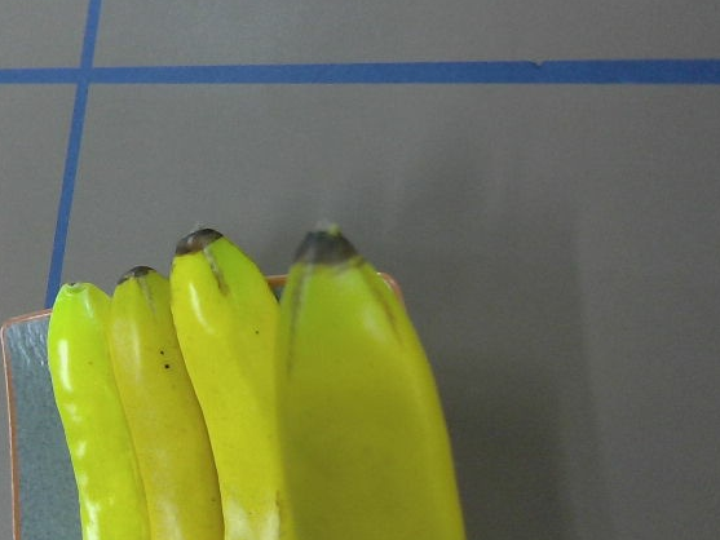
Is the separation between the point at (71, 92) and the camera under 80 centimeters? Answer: Yes.
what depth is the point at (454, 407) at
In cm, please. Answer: 27 centimeters from the camera.
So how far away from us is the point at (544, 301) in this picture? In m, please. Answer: The camera is 0.25 meters from the point at (544, 301).
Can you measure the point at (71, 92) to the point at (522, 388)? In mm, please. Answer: It's about 317 millimeters.
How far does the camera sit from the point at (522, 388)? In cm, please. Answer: Approximately 26 centimeters.
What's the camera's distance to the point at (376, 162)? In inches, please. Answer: Maybe 11 inches.
